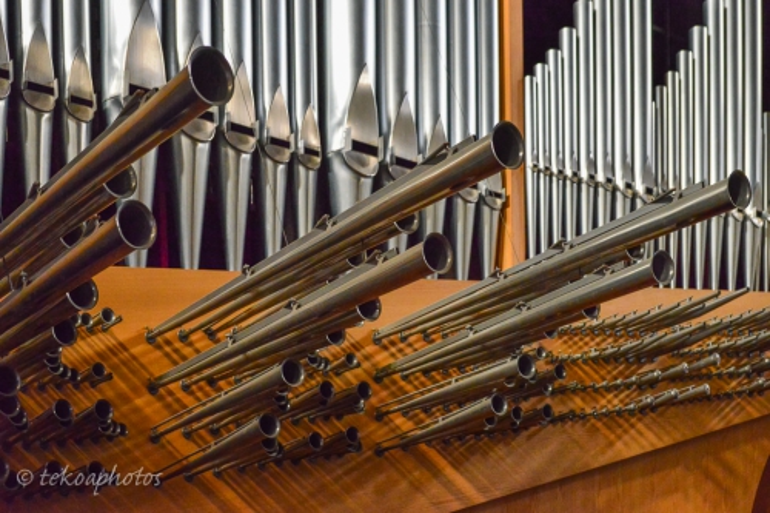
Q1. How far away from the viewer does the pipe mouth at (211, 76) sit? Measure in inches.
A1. 138 inches

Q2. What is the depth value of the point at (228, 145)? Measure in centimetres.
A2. 491 centimetres

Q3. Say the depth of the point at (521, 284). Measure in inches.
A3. 171 inches

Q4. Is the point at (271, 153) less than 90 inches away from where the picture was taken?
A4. No

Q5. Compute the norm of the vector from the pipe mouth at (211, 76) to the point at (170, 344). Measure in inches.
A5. 59 inches

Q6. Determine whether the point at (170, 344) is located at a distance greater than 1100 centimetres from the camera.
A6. No

